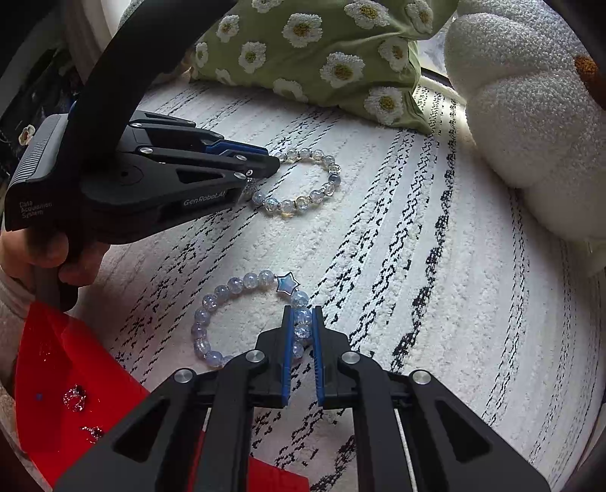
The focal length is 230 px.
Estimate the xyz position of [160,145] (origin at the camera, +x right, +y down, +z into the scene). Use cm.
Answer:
(-9.3, -7.0, 12.2)

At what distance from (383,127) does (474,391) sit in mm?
260

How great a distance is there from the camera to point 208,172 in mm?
104

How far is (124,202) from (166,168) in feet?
0.098

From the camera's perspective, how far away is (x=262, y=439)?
3.94 inches

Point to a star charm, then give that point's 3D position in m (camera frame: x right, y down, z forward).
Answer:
(287, 284), at (-0.008, 0.020, 0.141)

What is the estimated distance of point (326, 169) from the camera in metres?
0.186

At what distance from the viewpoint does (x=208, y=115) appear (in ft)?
0.793

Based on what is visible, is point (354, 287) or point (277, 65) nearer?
point (354, 287)

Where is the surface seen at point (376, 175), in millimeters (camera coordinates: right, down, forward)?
(64, -65, 185)

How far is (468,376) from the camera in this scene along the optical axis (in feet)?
0.358

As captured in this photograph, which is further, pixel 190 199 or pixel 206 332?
pixel 206 332

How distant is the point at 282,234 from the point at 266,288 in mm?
40

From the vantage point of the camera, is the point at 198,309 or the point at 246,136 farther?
the point at 246,136

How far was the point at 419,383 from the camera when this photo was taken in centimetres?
6.1

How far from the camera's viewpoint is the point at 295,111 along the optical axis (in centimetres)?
23.4

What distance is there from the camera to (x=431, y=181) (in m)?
0.182

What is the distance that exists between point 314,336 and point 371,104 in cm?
23.2

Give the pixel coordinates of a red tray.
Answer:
(64, 378)
